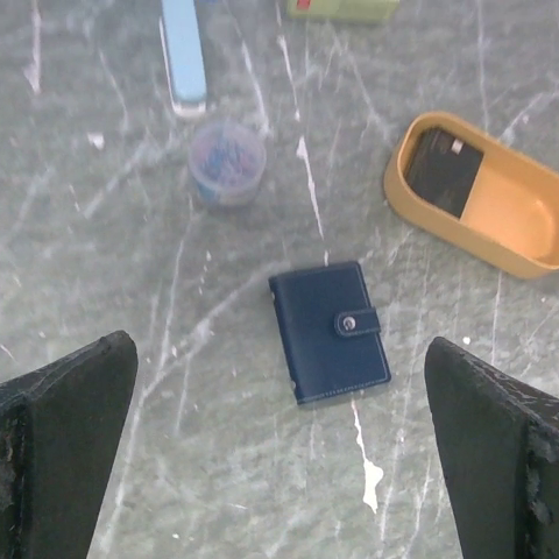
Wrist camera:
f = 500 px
Can you estimate how wide the card holder actually is (cm)? It may not be in the frame, in which case answer "null". 8.0 centimetres.
Point to the tray, then give the depth in cm. It may not be in the frame, in which case answer "null". (518, 216), 49.9 centimetres
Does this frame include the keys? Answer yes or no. No.
